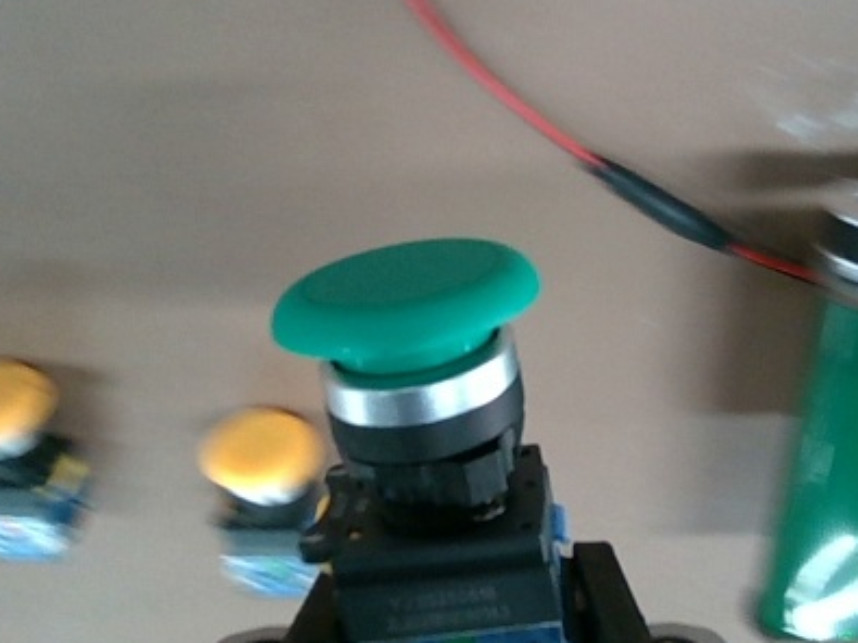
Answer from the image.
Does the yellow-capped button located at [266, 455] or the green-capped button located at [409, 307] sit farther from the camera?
the yellow-capped button
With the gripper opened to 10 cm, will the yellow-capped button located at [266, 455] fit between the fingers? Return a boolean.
true
